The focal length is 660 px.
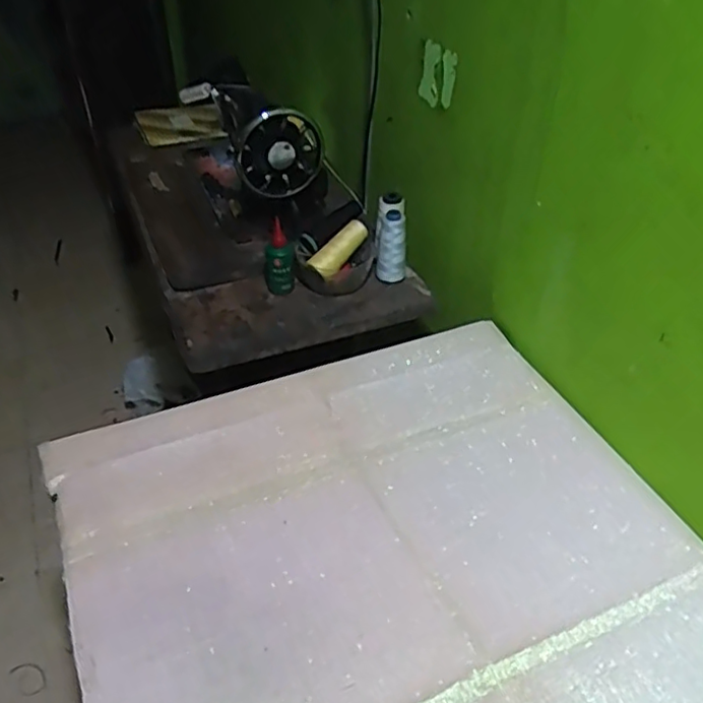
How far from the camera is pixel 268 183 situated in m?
1.035

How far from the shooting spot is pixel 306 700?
1.831ft

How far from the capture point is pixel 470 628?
60.9 cm

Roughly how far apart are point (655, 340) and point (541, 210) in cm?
22.5

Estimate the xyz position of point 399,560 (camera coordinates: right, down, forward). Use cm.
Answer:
(4.9, 21.4, 67.3)

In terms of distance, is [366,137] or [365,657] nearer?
[365,657]

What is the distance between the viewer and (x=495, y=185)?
2.999 ft

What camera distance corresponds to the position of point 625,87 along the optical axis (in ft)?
2.102

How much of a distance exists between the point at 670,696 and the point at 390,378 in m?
0.450

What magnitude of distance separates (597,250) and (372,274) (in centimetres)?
39.4

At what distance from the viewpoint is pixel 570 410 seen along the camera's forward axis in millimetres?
818

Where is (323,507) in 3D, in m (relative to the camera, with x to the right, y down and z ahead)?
(-0.031, 0.171, 0.721)

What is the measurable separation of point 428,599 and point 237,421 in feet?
1.026

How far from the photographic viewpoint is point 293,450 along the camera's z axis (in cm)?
76.8

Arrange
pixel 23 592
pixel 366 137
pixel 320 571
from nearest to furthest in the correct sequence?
pixel 320 571 < pixel 366 137 < pixel 23 592

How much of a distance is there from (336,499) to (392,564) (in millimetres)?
100

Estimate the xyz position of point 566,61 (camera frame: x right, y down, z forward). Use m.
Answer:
(0.234, -0.316, 0.715)

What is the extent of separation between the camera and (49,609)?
4.619 feet

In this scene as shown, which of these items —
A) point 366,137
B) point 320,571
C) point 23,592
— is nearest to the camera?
point 320,571

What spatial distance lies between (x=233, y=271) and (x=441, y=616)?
65.7 centimetres

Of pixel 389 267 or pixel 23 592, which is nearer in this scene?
pixel 389 267

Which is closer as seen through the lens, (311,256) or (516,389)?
(516,389)

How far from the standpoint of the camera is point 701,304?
61.7 cm
